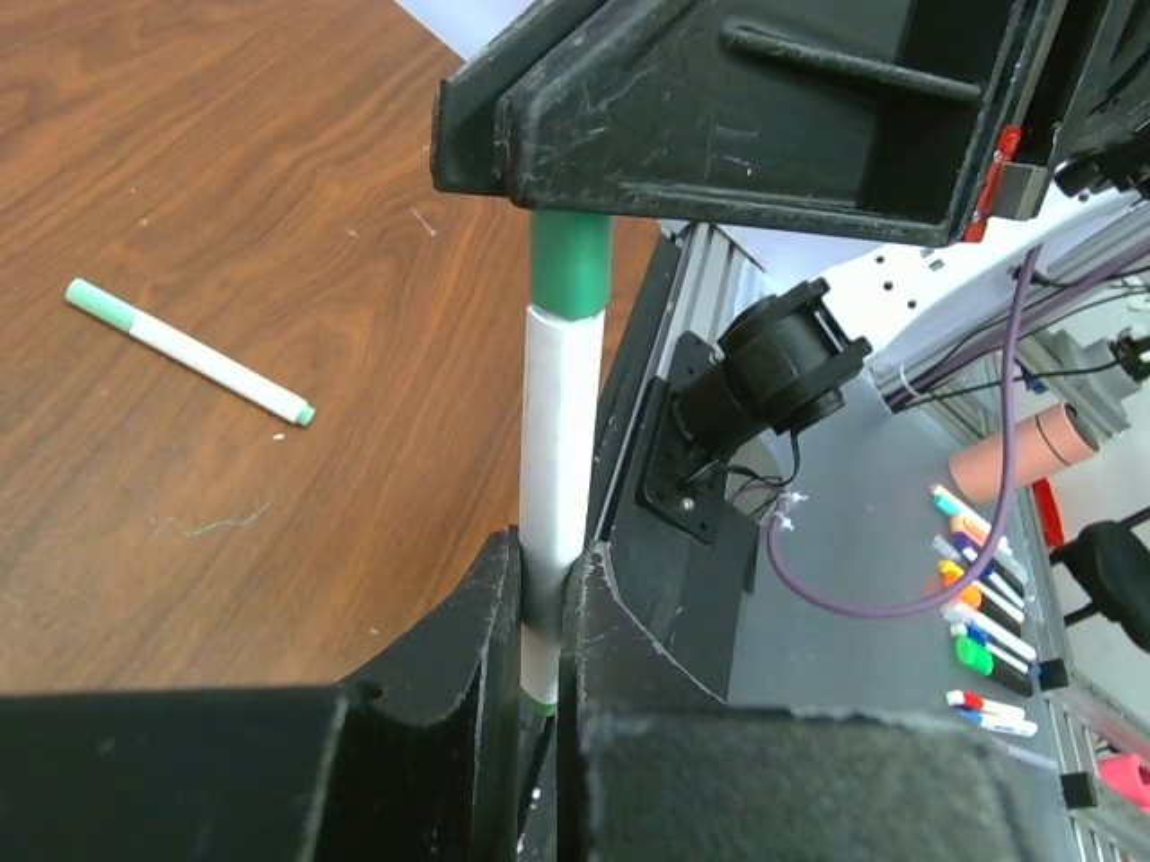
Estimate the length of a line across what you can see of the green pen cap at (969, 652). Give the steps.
Real size ≈ 4.2 cm
Endpoints: (954, 642), (993, 668)
Size in pixels = √((993 − 954)² + (668 − 642)²) = 47 px
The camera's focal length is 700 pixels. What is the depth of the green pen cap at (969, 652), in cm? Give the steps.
Distance = focal length × real size ÷ size in pixels = 700 × 4.2 ÷ 47 = 62.6 cm
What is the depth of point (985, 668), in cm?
62.1
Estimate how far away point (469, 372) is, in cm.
45.7
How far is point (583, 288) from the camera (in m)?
0.101
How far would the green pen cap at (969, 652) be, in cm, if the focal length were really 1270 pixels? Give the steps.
Distance = focal length × real size ÷ size in pixels = 1270 × 4.2 ÷ 47 = 113.5 cm
